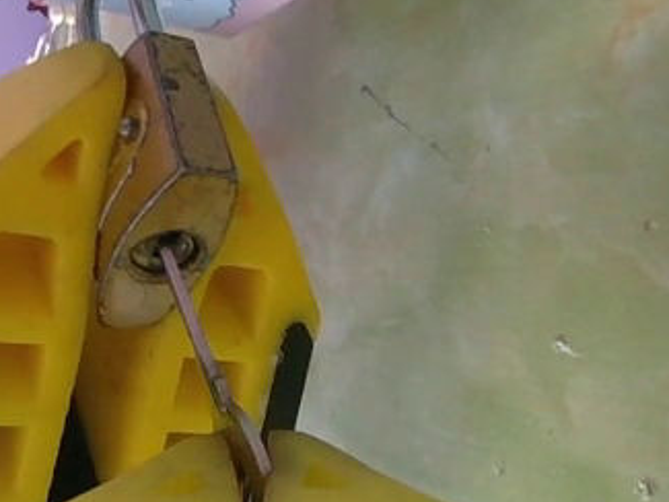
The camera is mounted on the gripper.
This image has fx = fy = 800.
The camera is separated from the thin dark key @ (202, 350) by 10.0 cm.
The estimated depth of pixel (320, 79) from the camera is 20.7 cm.
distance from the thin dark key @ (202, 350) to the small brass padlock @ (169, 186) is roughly 2.4 cm
